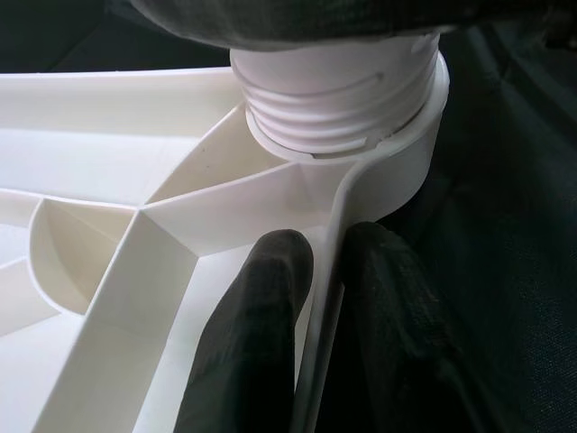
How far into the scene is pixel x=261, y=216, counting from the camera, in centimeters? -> 12.1 cm
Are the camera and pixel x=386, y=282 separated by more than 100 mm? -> No
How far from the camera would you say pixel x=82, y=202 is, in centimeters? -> 13.7 cm
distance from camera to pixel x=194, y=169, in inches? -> 5.0 in
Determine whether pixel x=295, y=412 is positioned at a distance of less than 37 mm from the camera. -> No
